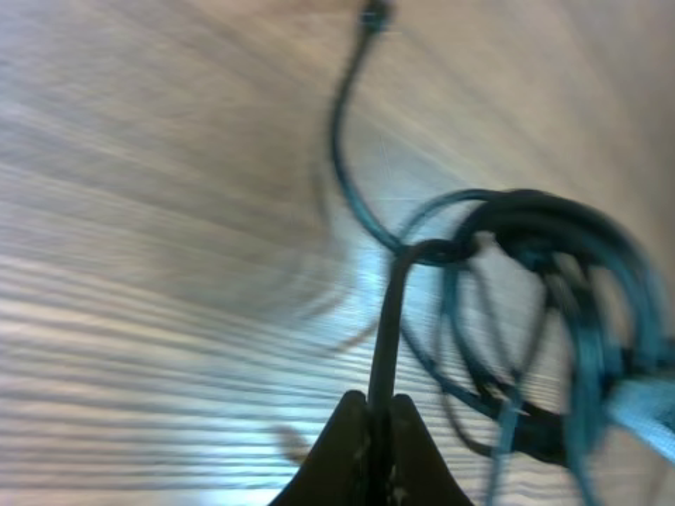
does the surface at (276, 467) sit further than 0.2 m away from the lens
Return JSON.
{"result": true}
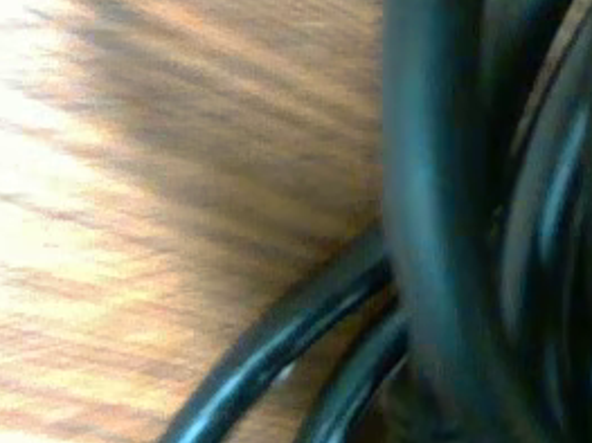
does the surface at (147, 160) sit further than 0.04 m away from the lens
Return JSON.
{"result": true}
